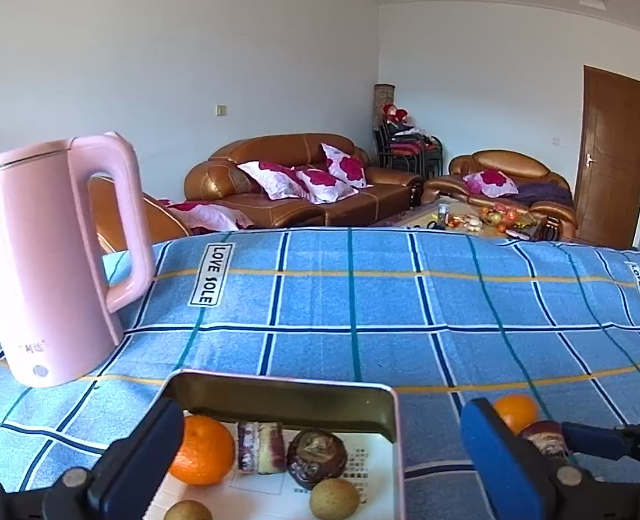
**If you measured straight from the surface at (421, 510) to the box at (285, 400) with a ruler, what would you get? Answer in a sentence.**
Taking depth into account, the surface at (421, 510) and the box at (285, 400) are 113 mm apart.

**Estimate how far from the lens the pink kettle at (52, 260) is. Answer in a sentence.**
The pink kettle at (52, 260) has a depth from the camera of 242 mm.

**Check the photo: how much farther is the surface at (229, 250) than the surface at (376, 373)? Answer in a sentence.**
The distance from the camera to the surface at (229, 250) exceeds that to the surface at (376, 373) by 135 mm.

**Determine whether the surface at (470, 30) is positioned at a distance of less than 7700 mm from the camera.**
Yes

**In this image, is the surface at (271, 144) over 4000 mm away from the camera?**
No

